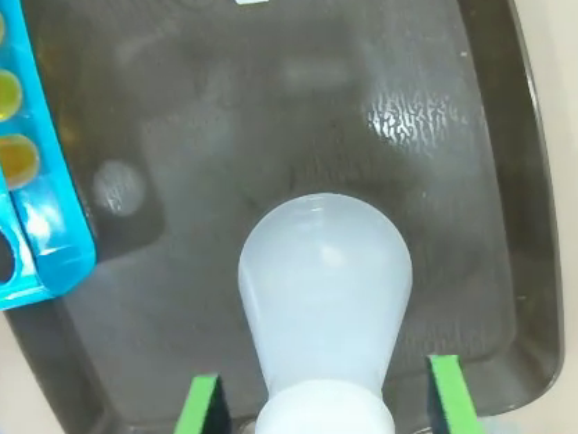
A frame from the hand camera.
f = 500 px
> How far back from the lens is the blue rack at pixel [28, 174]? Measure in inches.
Somewhere near 8.6in.
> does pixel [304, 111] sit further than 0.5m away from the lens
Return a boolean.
false
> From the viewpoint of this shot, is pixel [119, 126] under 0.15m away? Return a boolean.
false
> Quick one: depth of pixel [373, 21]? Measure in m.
About 0.220m.
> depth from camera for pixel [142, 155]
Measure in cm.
Estimated at 24.4cm.
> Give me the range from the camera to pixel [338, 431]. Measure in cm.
It's 11.7cm away.
